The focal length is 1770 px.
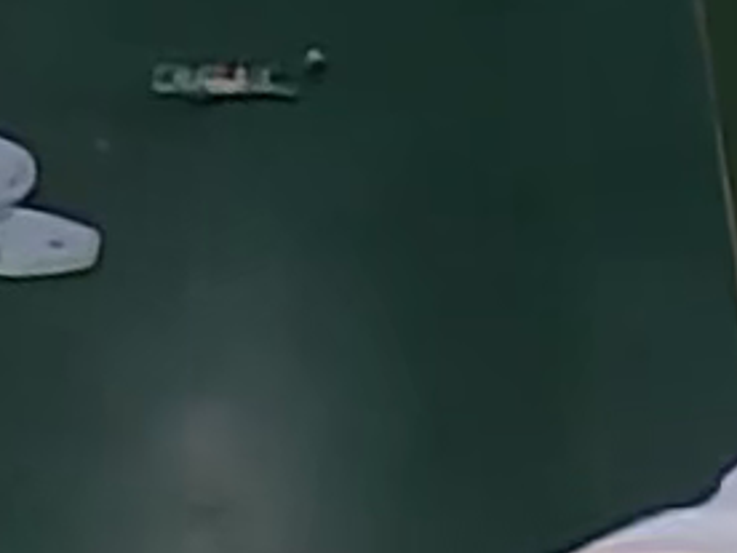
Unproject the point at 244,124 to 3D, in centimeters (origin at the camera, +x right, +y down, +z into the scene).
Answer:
(-3.6, -4.4, 51.2)

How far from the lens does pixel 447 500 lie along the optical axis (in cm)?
45.0

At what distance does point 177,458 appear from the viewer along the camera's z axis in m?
0.44

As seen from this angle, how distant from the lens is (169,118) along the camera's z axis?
52.0 centimetres

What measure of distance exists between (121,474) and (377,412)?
7.1 cm

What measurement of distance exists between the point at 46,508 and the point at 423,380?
4.27 inches

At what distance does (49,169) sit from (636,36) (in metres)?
0.42

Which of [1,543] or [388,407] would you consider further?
[388,407]

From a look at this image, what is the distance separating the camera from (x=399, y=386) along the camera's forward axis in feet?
1.56

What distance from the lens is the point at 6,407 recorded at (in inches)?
17.58

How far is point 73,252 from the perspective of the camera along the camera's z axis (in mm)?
481

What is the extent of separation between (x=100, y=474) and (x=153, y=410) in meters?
0.02

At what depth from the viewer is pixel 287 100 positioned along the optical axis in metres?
0.52

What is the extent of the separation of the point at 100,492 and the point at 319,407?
6.3cm

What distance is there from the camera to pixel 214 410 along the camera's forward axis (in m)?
0.45

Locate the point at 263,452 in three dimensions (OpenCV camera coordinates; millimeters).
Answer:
(-27, 44, 444)

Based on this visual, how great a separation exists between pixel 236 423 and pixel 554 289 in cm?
10.9

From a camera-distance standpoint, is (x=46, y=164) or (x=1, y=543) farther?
(x=46, y=164)

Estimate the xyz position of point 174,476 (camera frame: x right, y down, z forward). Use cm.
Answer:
(-4.8, 5.0, 43.8)

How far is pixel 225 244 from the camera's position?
0.48 m
